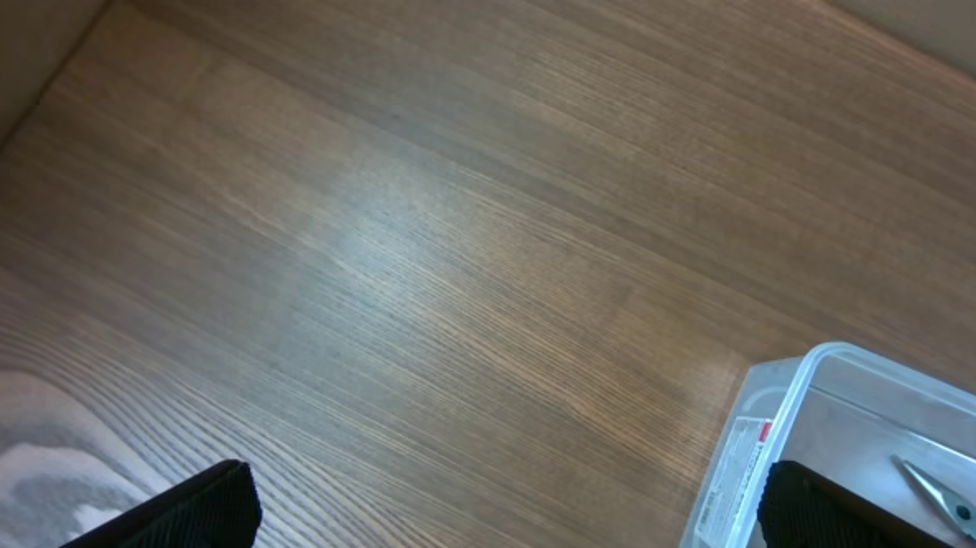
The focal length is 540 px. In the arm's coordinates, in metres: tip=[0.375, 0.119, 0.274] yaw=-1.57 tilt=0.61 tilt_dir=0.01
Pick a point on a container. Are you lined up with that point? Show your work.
Container: pixel (836, 410)
Where the gripper would land if lowered vertically: (515, 406)
Error right in the image ≈ 0.229 m
Error up in the image ≈ -0.001 m
Image right, in the arm's axes = (cos(yaw), sin(yaw)) = (cos(-1.57), sin(-1.57)) = (0.001, -1.000)
Image up, in the arm's axes = (-sin(yaw), cos(yaw)) = (1.000, 0.001)
Move = error right × image right + error up × image up = 0.229 × (0.001, -1.000) + (-0.001) × (1.000, 0.001) = (-0.001, -0.229) m
New position = tip + move = (0.375, 0.119) + (-0.001, -0.229) = (0.374, -0.110) m
Length of the move = √((-0.001)² + (-0.229)²) = 0.229 m
Lined up (within 0.02 m)? 0.229 ≥ 0.02, so no
